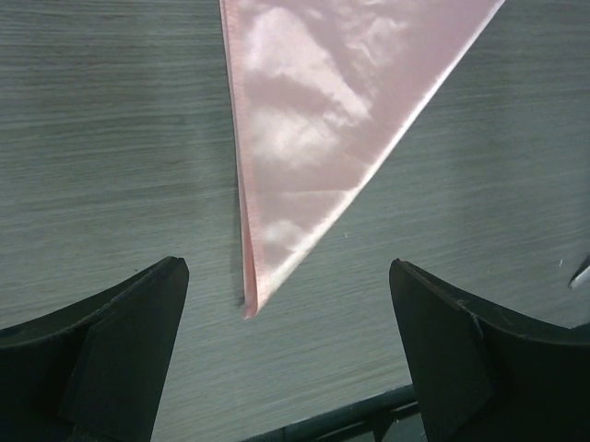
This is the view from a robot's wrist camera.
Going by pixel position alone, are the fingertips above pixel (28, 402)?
Yes.
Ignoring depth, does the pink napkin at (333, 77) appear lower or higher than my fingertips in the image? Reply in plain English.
The pink napkin at (333, 77) is higher in the image.
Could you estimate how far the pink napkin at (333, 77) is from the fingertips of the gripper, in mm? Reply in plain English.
The distance from the fingertips to the pink napkin at (333, 77) is 177 millimeters.
